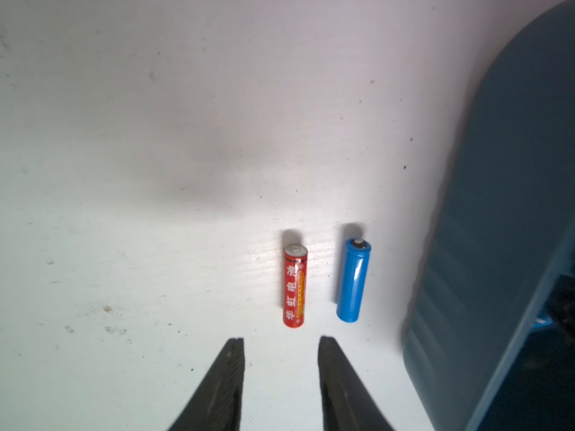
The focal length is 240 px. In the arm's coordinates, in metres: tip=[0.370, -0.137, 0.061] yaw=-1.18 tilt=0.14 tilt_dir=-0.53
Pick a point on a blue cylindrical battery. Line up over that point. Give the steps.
Blue cylindrical battery: at (357, 249)
Spot straight below the gripper: (275, 270)
Gap right in the picture ≈ 0.043 m
Gap up in the picture ≈ 0.018 m
Picture right, in the arm's axes = (cos(yaw), sin(yaw)) = (cos(-1.18), sin(-1.18)) = (0.381, -0.925)
Picture up, in the arm's axes = (-sin(yaw), cos(yaw)) = (0.925, 0.381)
Move = gap right * picture right + gap up * picture up = 0.043 * (0.381, -0.925) + 0.018 * (0.925, 0.381) = (0.033, -0.033) m
Target = tip + move = (0.370, -0.137) + (0.033, -0.033) = (0.403, -0.170) m
Length of the move = sqrt(0.033^2 + (-0.033)^2) = 0.047 m
Already lined up (within 0.02 m)? 0.047 >= 0.02, so no
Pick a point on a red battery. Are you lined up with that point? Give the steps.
Red battery: at (295, 250)
Spot straight below the gripper: (275, 270)
Gap right in the picture ≈ 0.010 m
Gap up in the picture ≈ 0.017 m
Picture right, in the arm's axes = (cos(yaw), sin(yaw)) = (cos(-1.18), sin(-1.18)) = (0.381, -0.925)
Picture up, in the arm's axes = (-sin(yaw), cos(yaw)) = (0.925, 0.381)
Move = gap right * picture right + gap up * picture up = 0.010 * (0.381, -0.925) + 0.017 * (0.925, 0.381) = (0.020, -0.003) m
Target = tip + move = (0.370, -0.137) + (0.020, -0.003) = (0.390, -0.140) m
Length of the move = sqrt(0.020^2 + (-0.003)^2) = 0.02022 m
Lined up (within 0.02 m)? 0.02022 >= 0.02, so no
